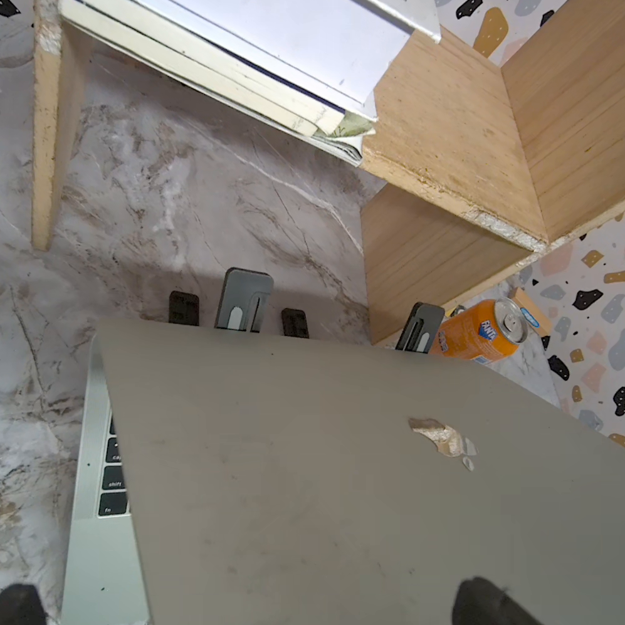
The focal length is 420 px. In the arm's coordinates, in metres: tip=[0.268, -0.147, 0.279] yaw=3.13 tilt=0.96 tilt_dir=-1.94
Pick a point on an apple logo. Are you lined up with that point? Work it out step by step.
Apple logo: at (442, 439)
Going straight down, the gripper lands at: (227, 600)
Gap right in the image ≈ 0.135 m
Gap up in the image ≈ 0.063 m
Image right, in the arm's axes = (cos(yaw), sin(yaw)) = (cos(3.13), sin(3.13)) = (-1.000, 0.012)
Image up, in the arm's axes = (-sin(yaw), cos(yaw)) = (-0.012, -1.000)
Move = gap right × image right + gap up × image up = 0.135 × (-1.000, 0.012) + 0.063 × (-0.012, -1.000) = (-0.136, -0.061) m
Goal = tip + move = (0.268, -0.147) + (-0.136, -0.061) = (0.132, -0.208) m
Length of the move = √((-0.136)² + (-0.061)²) = 0.149 m
Lined up (within 0.02 m)? 0.149 ≥ 0.02, so no
